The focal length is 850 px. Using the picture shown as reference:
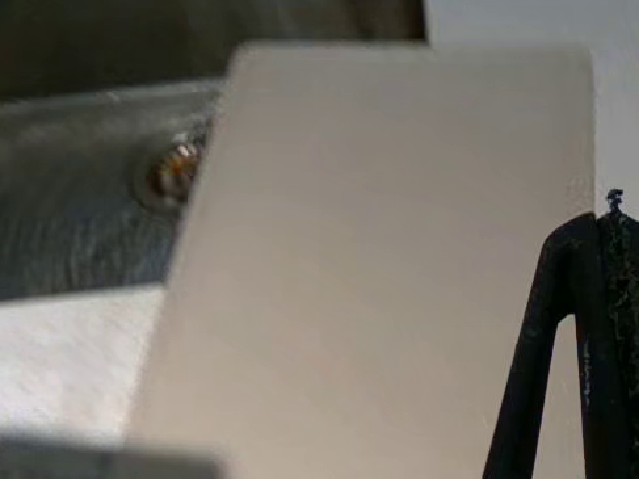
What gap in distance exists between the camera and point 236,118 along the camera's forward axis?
61.9 centimetres

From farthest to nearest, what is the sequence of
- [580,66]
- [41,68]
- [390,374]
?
[41,68], [580,66], [390,374]

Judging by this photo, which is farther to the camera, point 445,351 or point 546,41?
point 546,41

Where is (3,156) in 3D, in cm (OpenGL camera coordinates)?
(-29.3, 7.8, -91.2)

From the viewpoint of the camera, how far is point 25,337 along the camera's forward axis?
558 millimetres

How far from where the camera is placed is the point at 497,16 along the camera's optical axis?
59.2 cm

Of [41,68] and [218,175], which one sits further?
[41,68]

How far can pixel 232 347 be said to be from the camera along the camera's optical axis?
20.05 inches

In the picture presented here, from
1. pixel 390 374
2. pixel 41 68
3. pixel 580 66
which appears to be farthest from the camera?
pixel 41 68

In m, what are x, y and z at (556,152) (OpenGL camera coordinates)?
(0.154, 0.057, -0.538)

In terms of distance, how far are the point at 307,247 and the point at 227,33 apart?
1.316ft

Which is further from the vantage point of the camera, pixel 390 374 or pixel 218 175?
pixel 218 175

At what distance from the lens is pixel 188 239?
566 millimetres

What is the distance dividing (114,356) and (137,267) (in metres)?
0.26

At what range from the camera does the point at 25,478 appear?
1.695 feet

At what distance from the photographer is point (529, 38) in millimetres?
583

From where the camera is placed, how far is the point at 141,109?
92.5cm

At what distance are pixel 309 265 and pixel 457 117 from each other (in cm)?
14.6

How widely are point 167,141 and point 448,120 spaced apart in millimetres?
386

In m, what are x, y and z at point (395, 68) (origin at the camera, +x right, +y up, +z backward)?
(0.055, 0.121, -0.611)

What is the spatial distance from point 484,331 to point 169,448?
0.18 metres

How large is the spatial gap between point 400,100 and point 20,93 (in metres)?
0.50

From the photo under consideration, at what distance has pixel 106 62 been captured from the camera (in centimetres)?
91.7
